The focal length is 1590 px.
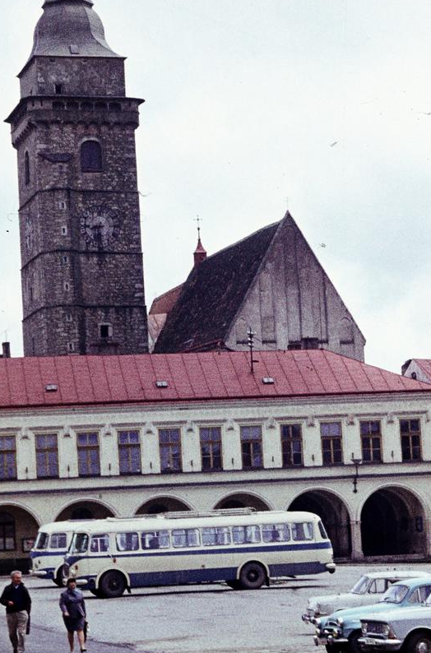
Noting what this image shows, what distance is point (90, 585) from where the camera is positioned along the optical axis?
48.9 metres

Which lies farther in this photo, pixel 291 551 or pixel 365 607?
pixel 291 551

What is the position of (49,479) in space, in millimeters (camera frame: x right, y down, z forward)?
(-7332, 6790, 70064)

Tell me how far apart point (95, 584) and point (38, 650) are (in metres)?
19.5

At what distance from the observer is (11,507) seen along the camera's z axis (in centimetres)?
7023

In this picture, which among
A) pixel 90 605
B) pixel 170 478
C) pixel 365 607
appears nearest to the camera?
pixel 365 607

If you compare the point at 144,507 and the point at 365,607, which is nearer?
the point at 365,607

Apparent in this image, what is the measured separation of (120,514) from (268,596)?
25023 mm

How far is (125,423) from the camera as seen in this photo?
234 feet

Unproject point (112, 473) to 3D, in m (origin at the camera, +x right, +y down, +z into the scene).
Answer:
(-4.61, 6.56, 70.70)

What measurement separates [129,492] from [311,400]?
9.48 m

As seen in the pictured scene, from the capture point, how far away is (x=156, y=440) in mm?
71415

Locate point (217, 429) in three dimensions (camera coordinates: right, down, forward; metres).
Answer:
(0.09, 4.71, 72.12)

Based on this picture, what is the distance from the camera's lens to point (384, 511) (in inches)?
3017

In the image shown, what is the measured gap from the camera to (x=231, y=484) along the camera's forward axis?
2816 inches

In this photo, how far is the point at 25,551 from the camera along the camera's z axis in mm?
70478

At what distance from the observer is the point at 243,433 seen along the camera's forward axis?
237ft

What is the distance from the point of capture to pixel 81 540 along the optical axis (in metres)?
49.3

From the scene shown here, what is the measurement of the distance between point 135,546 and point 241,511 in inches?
177

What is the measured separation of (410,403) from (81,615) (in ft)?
154

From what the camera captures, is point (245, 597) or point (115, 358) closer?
point (245, 597)

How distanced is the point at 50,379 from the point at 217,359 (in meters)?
8.24

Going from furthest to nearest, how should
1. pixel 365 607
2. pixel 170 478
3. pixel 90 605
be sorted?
pixel 170 478, pixel 90 605, pixel 365 607
